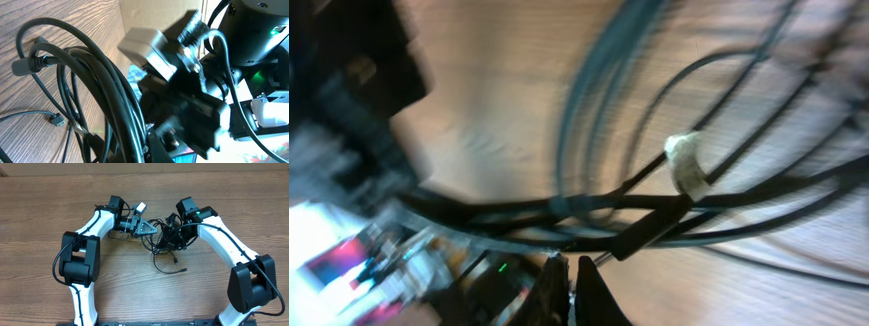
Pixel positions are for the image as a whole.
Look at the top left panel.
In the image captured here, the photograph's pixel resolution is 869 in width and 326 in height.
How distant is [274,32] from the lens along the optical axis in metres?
0.119

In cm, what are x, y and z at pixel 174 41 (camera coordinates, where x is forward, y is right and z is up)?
(9.8, 2.0, 2.7)

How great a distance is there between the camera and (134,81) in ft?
3.130

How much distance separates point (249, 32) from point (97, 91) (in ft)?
0.435

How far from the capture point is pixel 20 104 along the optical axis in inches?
6.98

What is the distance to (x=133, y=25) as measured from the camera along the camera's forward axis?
2.613 feet

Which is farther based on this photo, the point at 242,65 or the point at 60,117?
the point at 60,117

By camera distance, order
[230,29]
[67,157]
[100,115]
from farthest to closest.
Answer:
[100,115] > [67,157] > [230,29]

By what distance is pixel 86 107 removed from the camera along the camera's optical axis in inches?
13.29

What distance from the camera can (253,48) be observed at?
0.134 m

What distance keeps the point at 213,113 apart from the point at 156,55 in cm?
6.7

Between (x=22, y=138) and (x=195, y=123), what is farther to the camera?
(x=22, y=138)

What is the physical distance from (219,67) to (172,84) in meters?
0.063

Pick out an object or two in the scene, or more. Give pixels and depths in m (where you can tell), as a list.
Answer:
- small connector (57, 118): 0.229 m
- grey plug (25, 67)

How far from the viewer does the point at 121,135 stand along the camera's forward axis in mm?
61

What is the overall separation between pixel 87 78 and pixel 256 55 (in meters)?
0.153

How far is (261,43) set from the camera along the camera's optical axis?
0.420ft

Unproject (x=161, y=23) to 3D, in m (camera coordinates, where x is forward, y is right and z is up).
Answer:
(0.793, 0.092, 0.316)
